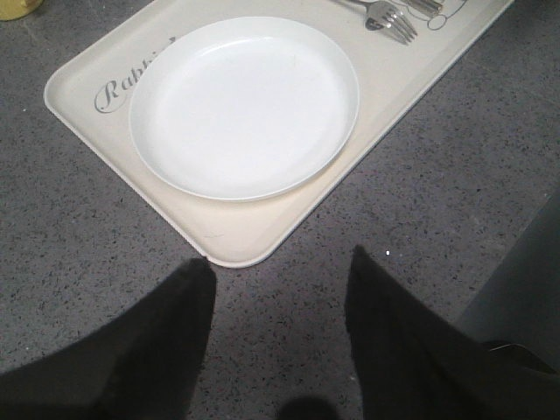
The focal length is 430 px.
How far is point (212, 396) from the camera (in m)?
0.259
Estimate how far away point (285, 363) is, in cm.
26.4
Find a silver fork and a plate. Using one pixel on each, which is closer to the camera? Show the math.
Silver fork: pixel (383, 15), depth ≈ 39.7 cm
Plate: pixel (246, 107), depth ≈ 35.9 cm
Compare the depths: 35.9 < 39.7
Answer: plate
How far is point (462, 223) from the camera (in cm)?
29.6
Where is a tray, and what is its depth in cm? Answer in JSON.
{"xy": [88, 92], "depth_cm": 38.7}
